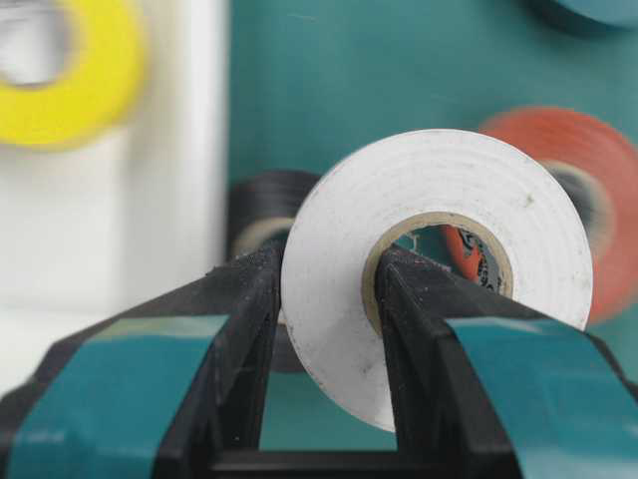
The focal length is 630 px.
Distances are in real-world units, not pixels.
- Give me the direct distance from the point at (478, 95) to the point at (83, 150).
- 15.0 cm
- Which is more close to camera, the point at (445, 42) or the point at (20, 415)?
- The point at (20, 415)
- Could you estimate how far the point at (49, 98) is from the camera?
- 21.4 cm
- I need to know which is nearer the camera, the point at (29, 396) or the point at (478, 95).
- The point at (29, 396)
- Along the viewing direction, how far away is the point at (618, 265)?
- 21.8 cm
